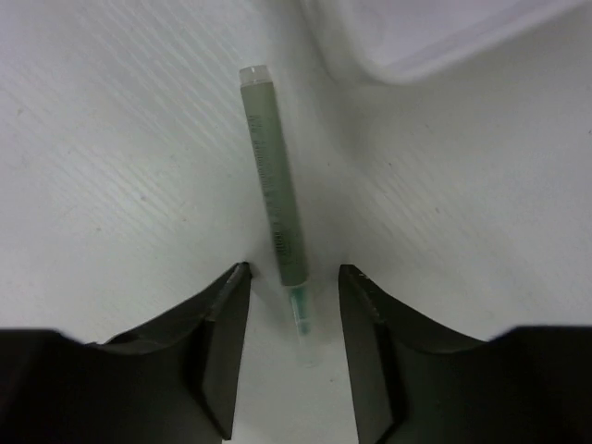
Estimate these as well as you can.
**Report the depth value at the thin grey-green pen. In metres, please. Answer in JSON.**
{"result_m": 0.137}

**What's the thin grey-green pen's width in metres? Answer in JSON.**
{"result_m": 0.012}

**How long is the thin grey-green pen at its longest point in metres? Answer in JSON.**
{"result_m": 0.109}

